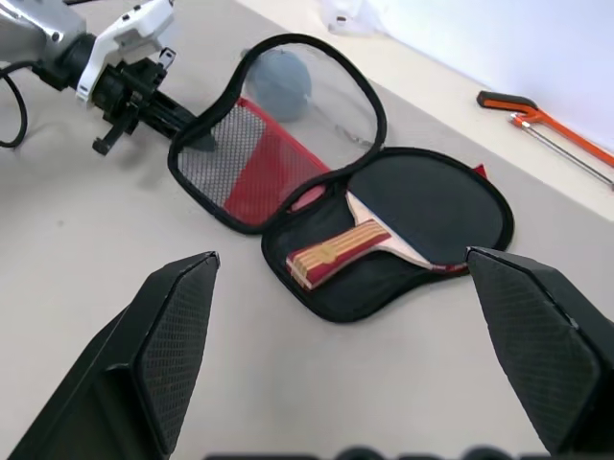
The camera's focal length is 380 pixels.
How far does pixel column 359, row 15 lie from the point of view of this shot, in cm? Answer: 79
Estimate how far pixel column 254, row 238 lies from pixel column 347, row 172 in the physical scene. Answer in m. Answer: 0.13
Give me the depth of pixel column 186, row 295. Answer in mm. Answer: 81
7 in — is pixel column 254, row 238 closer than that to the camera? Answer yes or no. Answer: No.
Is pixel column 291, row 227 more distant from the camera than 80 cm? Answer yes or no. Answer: No.
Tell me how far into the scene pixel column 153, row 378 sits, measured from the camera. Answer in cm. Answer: 6
